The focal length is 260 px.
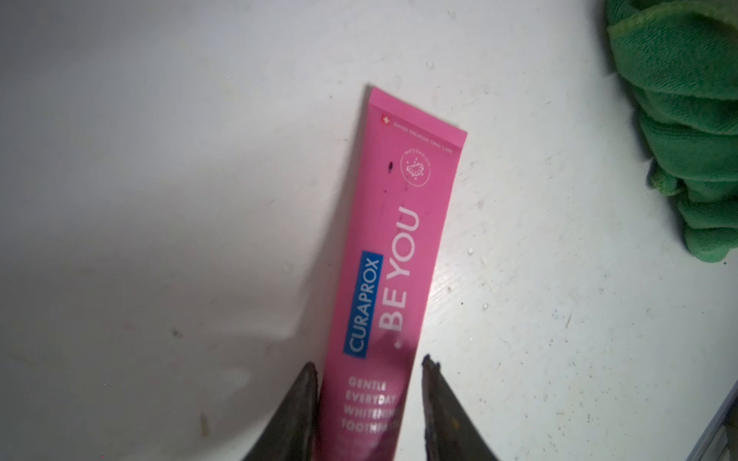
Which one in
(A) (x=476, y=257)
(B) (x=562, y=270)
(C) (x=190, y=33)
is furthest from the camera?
(B) (x=562, y=270)

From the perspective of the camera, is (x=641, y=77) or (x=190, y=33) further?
(x=641, y=77)

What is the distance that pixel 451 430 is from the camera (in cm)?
6.6

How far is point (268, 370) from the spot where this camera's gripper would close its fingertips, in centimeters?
3.7

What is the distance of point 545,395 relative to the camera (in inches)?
5.83

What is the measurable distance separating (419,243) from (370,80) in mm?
61

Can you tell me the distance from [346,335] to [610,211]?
0.568 ft

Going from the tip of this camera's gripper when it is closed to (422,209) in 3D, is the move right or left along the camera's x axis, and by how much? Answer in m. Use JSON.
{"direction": "right", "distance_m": 0.020}

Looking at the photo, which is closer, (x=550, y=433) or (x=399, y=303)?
(x=399, y=303)

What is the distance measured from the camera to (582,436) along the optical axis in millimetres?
164

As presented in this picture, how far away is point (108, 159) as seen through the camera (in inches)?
2.92

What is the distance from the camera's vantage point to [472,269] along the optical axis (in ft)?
0.402

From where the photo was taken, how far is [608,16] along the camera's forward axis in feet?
0.452

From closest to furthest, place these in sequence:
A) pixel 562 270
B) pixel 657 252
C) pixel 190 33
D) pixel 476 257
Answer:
pixel 190 33 < pixel 476 257 < pixel 562 270 < pixel 657 252

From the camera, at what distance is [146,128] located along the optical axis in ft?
0.251

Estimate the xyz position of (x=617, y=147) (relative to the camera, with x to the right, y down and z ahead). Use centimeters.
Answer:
(14.8, -4.4, 15.3)

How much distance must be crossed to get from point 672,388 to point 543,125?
236 mm

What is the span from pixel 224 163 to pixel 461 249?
0.100 m

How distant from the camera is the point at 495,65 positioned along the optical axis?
0.385ft

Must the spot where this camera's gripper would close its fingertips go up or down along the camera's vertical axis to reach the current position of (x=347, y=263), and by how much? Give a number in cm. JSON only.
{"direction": "up", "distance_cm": 3.8}

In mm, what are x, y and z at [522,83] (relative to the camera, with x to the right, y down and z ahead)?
(74, -64, 123)

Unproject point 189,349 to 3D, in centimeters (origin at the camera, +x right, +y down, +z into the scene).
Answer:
(-5.9, 3.8, 8.6)

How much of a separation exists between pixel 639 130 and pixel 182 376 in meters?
0.262

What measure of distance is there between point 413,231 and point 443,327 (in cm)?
5.2

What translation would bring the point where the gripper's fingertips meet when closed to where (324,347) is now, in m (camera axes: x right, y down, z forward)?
(-0.017, -0.006, 0.007)

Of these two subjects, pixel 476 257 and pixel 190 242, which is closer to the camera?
pixel 190 242

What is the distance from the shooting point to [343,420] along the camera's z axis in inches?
3.30
